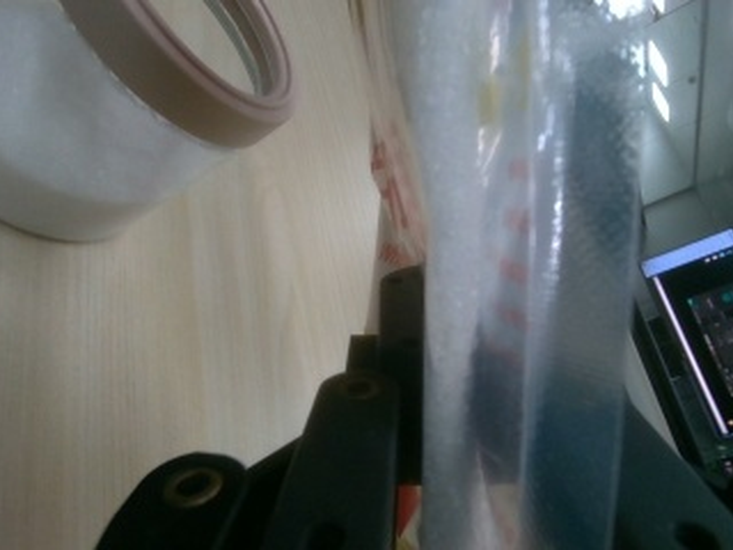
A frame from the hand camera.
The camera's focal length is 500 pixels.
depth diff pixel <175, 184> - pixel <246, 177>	-11.4 cm
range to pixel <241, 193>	27.6 cm
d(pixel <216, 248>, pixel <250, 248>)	2.4 cm
